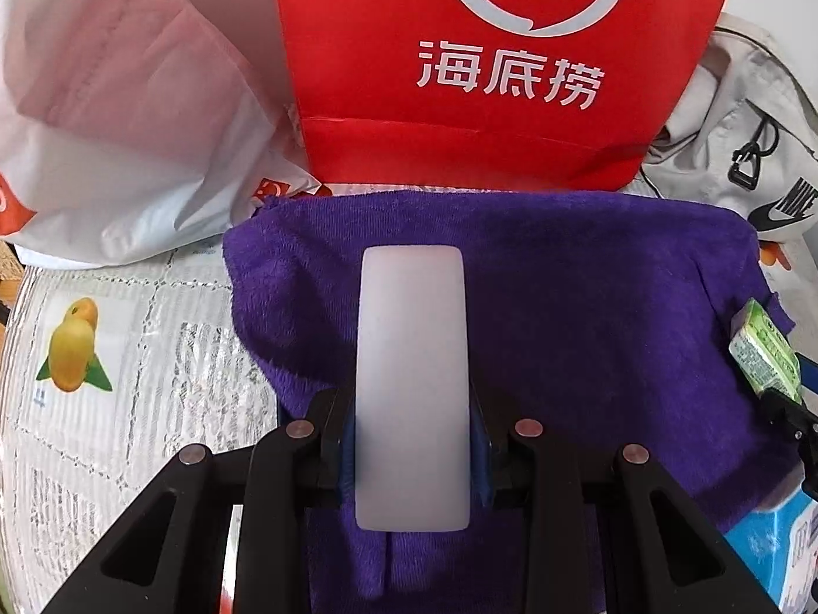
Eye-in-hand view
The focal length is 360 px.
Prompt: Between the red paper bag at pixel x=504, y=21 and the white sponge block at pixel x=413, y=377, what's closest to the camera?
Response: The white sponge block

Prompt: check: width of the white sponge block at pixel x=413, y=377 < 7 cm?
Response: Yes

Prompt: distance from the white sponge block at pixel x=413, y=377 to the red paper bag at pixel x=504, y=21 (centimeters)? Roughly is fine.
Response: About 15 cm

